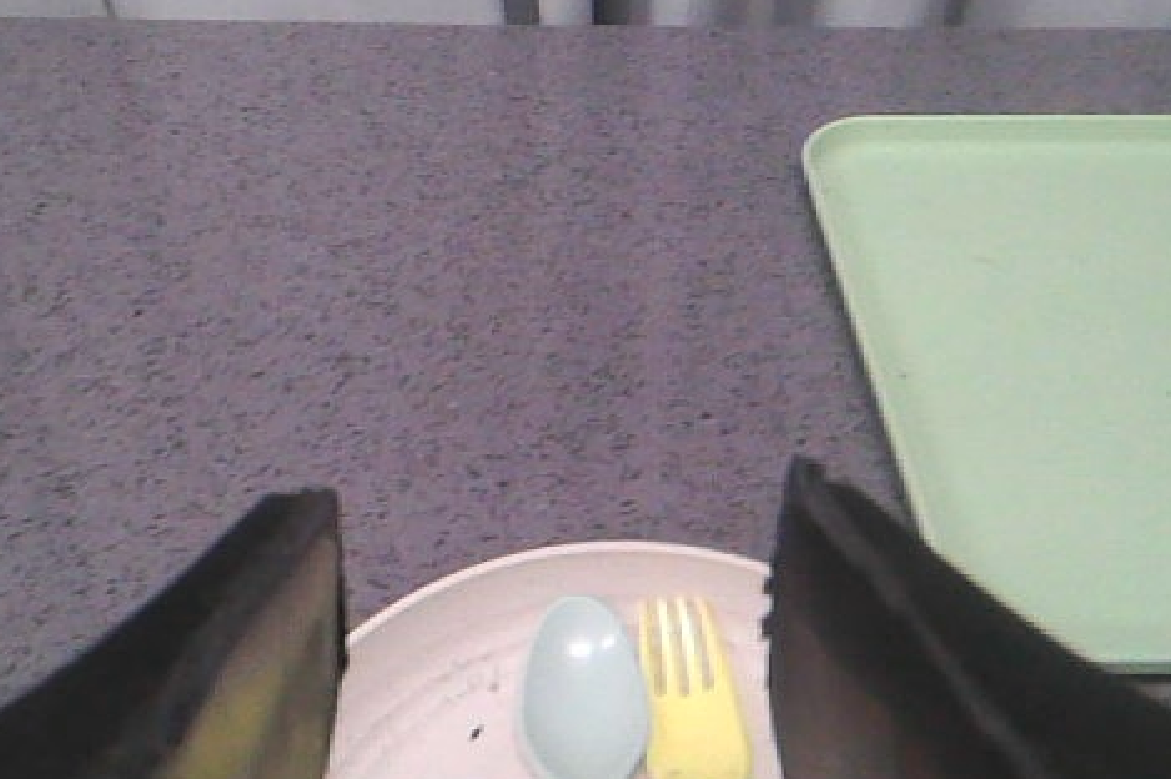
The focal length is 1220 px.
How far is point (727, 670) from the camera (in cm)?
32.1
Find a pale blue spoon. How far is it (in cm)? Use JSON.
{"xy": [585, 722], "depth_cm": 30.9}
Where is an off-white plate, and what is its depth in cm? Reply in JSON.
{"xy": [475, 737], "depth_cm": 31.6}
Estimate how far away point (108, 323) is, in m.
0.44
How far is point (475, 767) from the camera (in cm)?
31.0
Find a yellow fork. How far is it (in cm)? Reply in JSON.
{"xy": [697, 737], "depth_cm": 30.7}
